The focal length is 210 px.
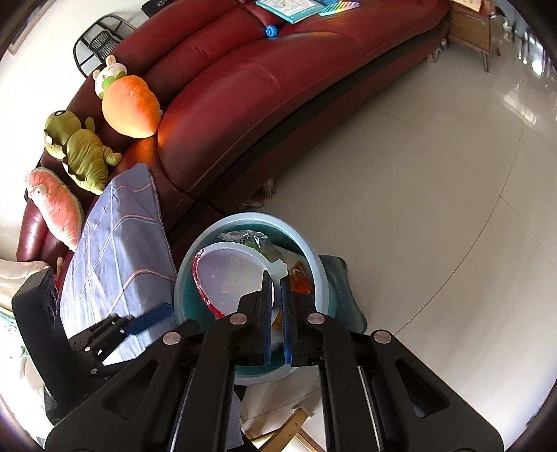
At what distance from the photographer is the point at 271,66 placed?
0.49 meters

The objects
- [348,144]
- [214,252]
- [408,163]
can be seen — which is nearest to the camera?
[214,252]

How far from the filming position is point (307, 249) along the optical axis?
0.24 metres

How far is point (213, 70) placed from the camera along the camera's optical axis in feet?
2.22

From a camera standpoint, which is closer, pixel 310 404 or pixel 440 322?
pixel 440 322

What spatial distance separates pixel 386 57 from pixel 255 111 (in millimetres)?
583

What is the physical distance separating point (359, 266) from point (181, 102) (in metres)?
0.85

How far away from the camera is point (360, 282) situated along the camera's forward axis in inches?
23.32

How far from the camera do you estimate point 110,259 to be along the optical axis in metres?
0.33

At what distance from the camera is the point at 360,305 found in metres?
0.57

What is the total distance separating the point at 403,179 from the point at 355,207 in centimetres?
20.7

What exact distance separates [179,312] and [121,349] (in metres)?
0.13

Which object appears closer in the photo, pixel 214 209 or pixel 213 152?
pixel 213 152

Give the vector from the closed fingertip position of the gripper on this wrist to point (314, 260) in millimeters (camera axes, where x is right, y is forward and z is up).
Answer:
(42, 98, -3)

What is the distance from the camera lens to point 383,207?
64.2 cm

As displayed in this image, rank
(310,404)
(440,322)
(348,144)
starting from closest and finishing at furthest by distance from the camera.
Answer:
(440,322)
(310,404)
(348,144)

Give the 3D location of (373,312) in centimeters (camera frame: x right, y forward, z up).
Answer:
(28.7, 54.1, -25.9)

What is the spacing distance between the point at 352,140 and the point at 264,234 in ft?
2.23

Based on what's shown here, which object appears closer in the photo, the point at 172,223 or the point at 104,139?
the point at 172,223

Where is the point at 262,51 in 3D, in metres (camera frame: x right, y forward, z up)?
(-0.043, 0.541, 0.577)

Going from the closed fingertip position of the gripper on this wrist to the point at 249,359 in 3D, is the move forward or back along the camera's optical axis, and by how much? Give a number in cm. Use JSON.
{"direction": "back", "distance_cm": 6.8}

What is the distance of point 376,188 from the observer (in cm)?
67.5

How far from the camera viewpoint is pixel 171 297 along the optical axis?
11.67 inches

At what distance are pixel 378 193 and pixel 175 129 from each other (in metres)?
0.70

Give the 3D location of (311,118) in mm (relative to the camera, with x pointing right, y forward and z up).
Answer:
(112, 606, 329)

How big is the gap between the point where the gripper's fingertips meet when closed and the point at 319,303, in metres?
0.10

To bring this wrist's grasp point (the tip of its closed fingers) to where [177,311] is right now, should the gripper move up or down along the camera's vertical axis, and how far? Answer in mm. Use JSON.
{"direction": "down", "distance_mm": 97}
